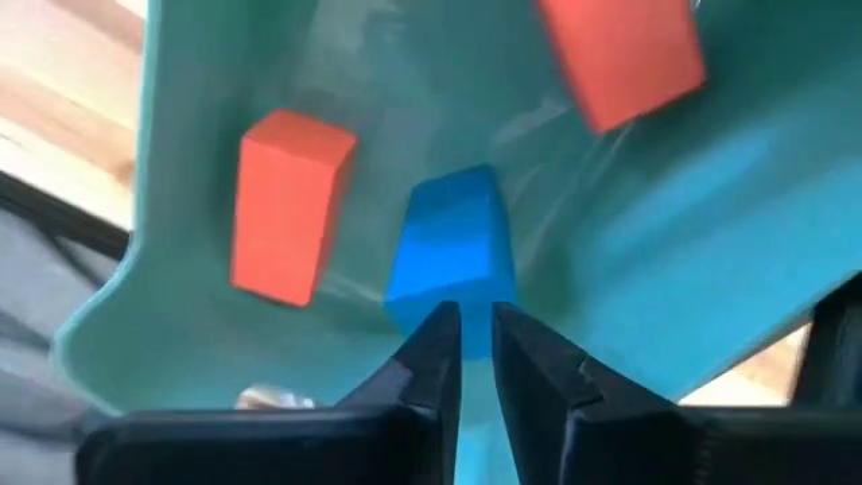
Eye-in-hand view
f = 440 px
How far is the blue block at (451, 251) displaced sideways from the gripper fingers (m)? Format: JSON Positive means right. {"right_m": -0.007}
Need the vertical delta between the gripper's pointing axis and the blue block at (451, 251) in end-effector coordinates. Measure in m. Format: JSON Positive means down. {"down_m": -0.011}
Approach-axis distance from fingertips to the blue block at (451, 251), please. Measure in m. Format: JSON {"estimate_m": 0.017}
